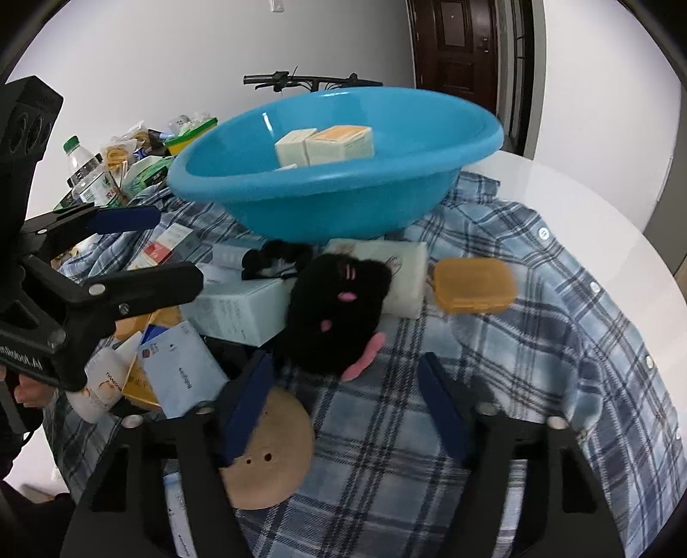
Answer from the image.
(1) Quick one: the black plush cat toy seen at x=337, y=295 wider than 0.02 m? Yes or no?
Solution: Yes
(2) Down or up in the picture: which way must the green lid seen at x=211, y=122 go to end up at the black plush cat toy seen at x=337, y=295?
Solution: Down
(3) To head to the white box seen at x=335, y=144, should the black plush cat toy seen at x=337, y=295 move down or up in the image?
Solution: Up
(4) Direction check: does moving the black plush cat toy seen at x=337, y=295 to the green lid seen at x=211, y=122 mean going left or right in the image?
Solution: Left
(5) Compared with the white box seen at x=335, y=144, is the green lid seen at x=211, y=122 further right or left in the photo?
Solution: Left
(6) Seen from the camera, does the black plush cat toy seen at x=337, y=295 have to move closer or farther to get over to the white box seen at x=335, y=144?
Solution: Farther
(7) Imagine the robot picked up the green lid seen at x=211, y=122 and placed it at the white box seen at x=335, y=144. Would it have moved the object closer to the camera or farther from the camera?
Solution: Closer
